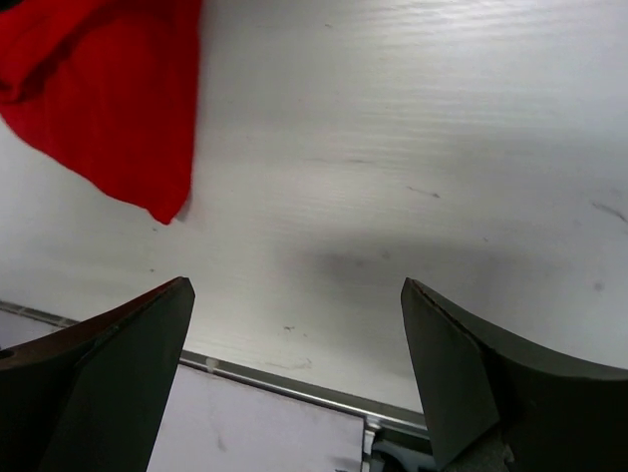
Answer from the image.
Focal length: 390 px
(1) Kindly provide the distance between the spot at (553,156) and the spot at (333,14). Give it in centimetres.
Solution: 11.5
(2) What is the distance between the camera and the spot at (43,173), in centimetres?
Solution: 28.4
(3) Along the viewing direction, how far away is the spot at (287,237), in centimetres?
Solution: 23.0
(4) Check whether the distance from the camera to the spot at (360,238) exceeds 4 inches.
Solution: yes
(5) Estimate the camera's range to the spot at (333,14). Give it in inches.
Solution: 6.9
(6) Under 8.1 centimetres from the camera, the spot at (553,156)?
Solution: no
